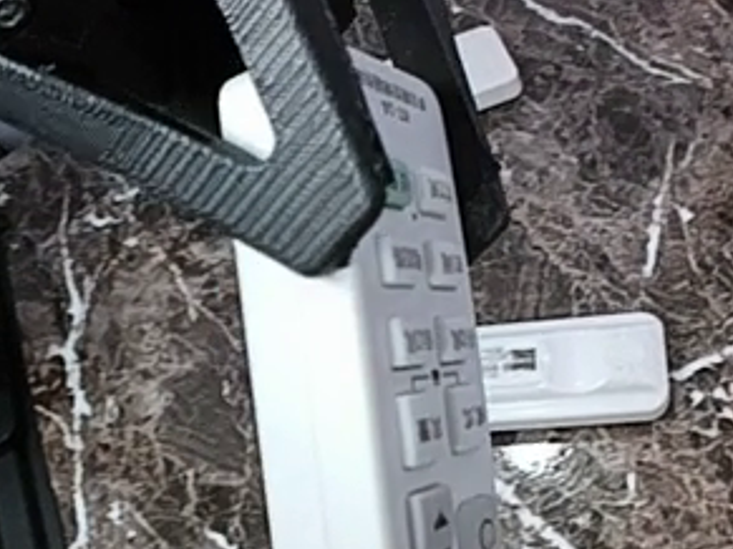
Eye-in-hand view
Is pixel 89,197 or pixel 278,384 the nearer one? Pixel 278,384.
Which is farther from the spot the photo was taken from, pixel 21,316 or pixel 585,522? Pixel 21,316.
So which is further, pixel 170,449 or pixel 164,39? Pixel 170,449.
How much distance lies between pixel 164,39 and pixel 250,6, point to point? Approximately 1.6 inches.
